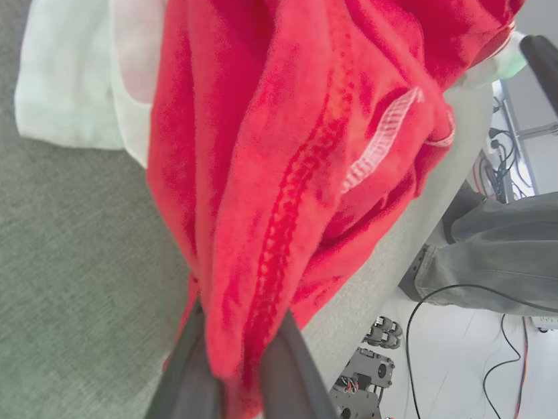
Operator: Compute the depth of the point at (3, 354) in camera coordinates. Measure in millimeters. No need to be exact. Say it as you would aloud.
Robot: ninety-one millimetres
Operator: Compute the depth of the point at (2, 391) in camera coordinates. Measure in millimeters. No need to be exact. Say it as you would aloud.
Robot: ninety-one millimetres
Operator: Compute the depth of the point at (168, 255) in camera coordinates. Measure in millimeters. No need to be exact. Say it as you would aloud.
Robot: one hundred twenty-eight millimetres
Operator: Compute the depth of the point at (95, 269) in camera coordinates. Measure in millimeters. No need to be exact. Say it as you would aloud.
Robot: one hundred ten millimetres
